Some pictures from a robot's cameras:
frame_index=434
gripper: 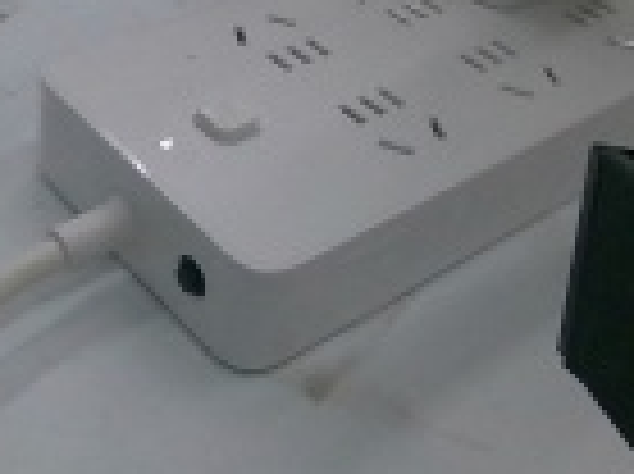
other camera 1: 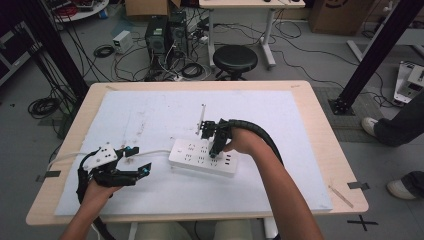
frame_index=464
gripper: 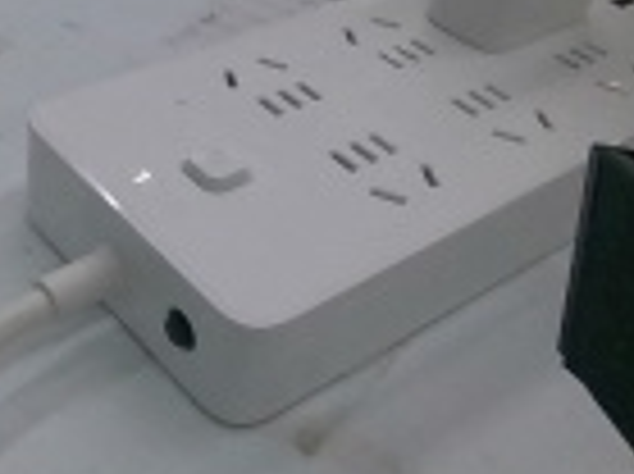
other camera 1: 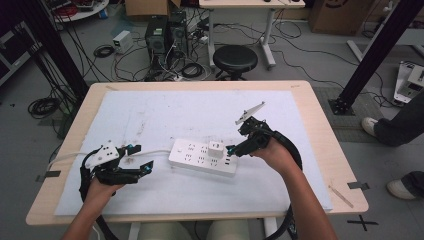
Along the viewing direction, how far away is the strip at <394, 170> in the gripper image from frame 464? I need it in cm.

22.9

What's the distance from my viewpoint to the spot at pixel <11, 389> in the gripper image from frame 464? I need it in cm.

20.0

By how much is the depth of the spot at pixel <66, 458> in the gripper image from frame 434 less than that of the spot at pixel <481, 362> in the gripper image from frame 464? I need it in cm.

4.6

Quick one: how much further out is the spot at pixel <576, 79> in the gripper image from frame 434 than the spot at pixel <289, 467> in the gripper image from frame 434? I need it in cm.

6.5

